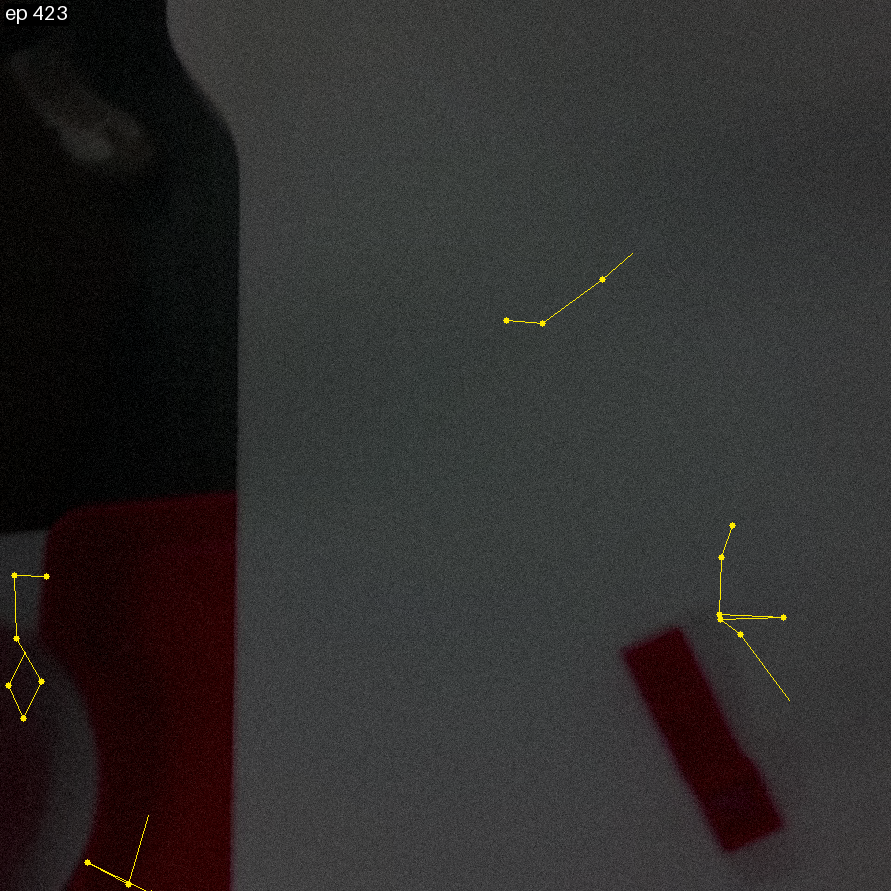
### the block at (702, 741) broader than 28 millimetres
No.

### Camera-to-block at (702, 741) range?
265 millimetres.

